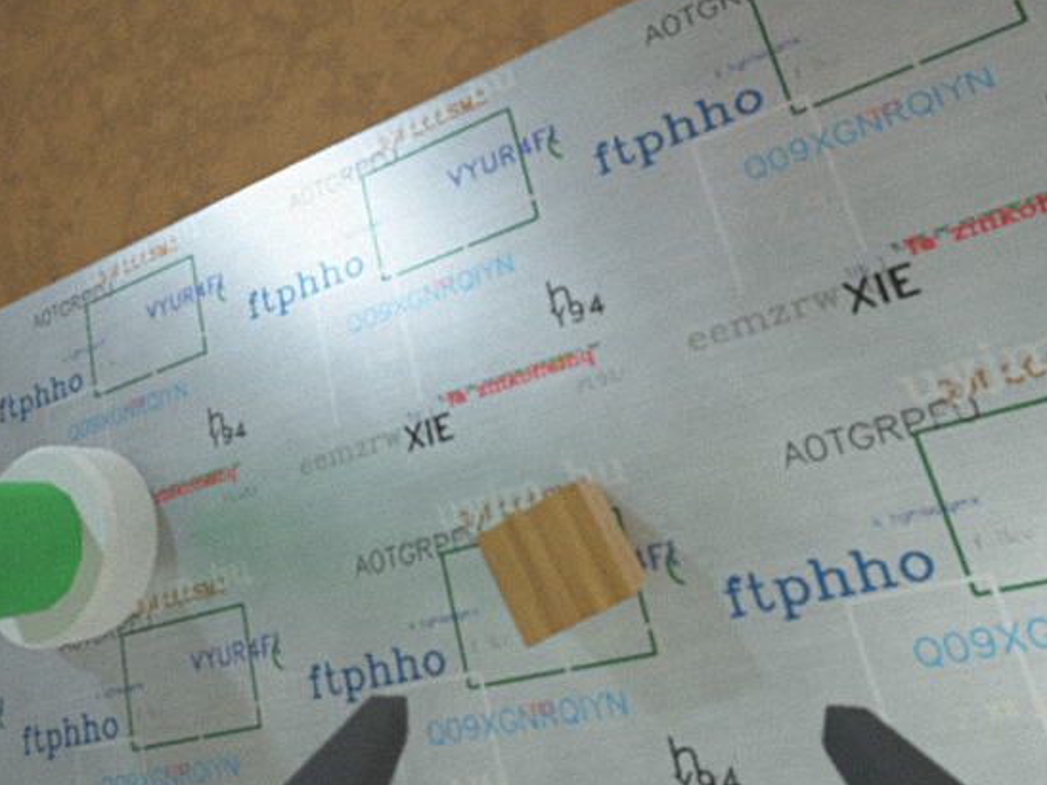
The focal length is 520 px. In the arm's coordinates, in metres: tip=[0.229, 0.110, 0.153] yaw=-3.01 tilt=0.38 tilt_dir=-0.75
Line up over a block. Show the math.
Block: at (559, 561)
Going straight down, the gripper lands at: (654, 603)
Gap right in the image ~ -0.024 m
Gap up in the image ~ 0.017 m
Image right, in the arm's axes = (cos(yaw), sin(yaw)) = (cos(-3.01), sin(-3.01)) = (-0.991, -0.131)
Image up, in the arm's axes = (-sin(yaw), cos(yaw)) = (0.131, -0.991)
Move = gap right * image right + gap up * image up = -0.024 * (-0.991, -0.131) + 0.017 * (0.131, -0.991) = (0.026, -0.014) m
Target = tip + move = (0.229, 0.110) + (0.026, -0.014) = (0.255, 0.096) m
Distance to move = sqrt(0.026**2 + (-0.014)**2) = 0.030 m
Already lined up (within 0.02 m)? 0.030 >= 0.02, so no
